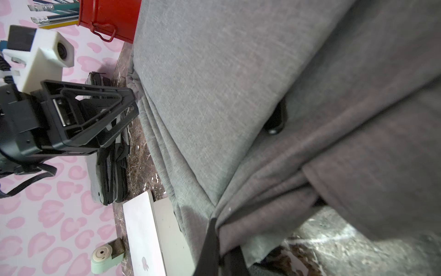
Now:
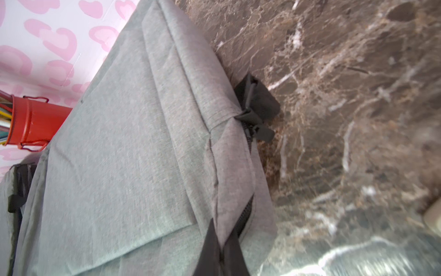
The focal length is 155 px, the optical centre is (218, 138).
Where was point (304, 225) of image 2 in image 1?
out of view
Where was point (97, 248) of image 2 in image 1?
[205, 63]
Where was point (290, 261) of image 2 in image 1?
out of view
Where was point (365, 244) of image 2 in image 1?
out of view
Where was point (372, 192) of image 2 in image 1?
out of view
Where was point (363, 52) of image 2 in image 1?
out of view
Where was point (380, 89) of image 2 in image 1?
out of view
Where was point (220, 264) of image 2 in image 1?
on the gripper
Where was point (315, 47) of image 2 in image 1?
out of view
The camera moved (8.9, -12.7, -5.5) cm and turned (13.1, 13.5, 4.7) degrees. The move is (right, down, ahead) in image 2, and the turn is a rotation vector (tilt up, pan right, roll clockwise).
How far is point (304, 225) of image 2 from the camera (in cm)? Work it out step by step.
Match in image 1: out of view, so can't triangulate
Depth ≈ 15.0 cm
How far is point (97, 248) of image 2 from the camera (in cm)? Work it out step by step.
Match in image 1: (205, 63)
Lens distortion: small, but non-square pixels can throw off triangulation
Depth ≈ 16.0 cm
